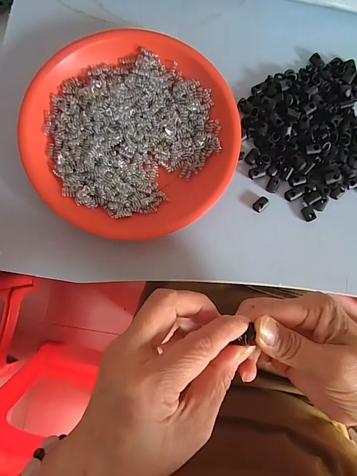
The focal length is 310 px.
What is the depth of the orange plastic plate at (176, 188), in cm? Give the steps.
Opposite edges: (16, 134), (240, 134)
Real span ~ 20.8 cm
Apparent span = 240 - 16 = 224 px
Depth = focal length * real span / apparent span = 310 * 20.8 / 224 = 28.8 cm
